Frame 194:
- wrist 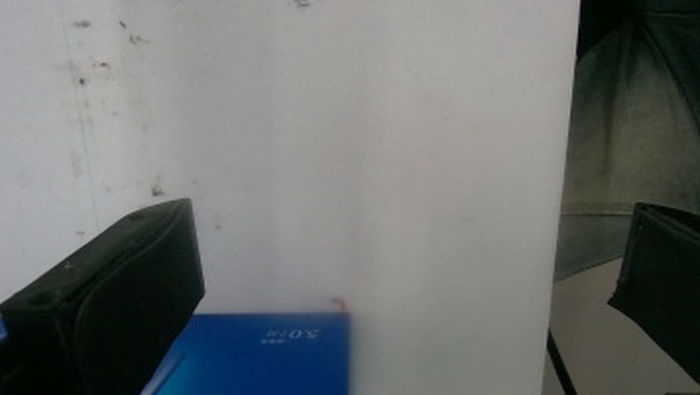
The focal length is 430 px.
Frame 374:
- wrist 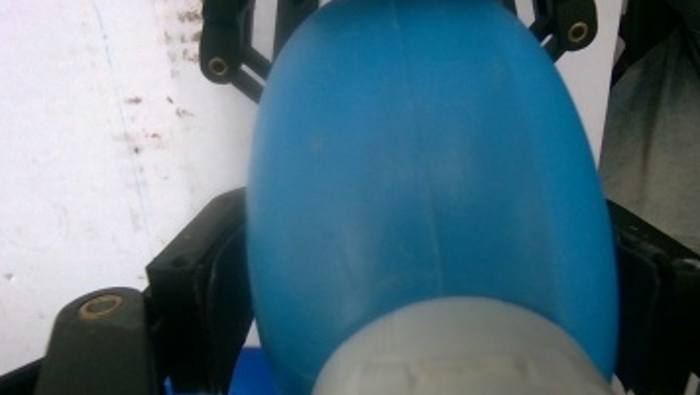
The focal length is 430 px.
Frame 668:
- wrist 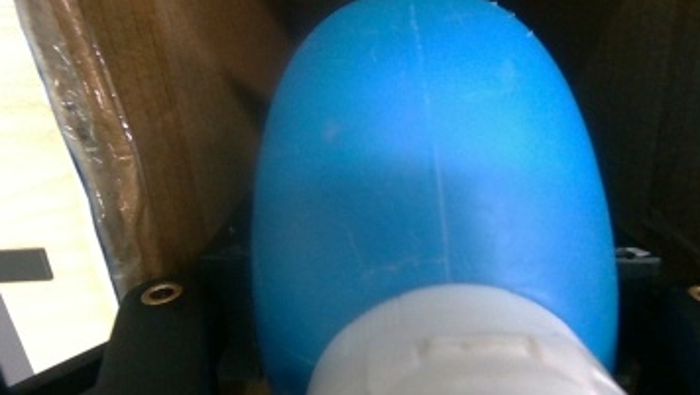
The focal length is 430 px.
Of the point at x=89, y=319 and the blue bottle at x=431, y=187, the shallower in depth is the blue bottle at x=431, y=187.
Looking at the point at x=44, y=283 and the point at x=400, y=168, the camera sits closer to the point at x=400, y=168.
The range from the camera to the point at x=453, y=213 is 64 mm.
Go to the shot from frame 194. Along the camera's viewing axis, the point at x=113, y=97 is 257 mm out.
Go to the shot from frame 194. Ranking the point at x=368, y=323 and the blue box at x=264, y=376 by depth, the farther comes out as the point at x=368, y=323.
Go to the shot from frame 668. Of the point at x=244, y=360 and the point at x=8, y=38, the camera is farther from the point at x=8, y=38.
